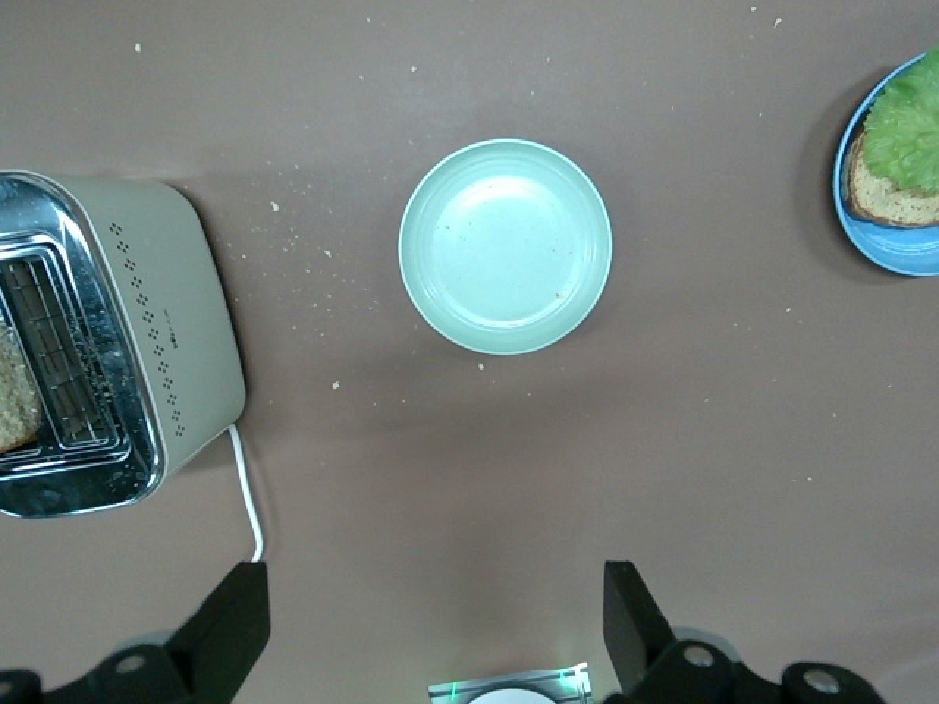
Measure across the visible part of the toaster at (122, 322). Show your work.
True span ≈ 25.1 cm
Endpoints: (122, 181), (122, 505)
Span in the image = 505 - 181 = 324 px
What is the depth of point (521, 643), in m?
0.672
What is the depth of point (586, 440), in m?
0.603
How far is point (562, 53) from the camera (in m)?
0.506
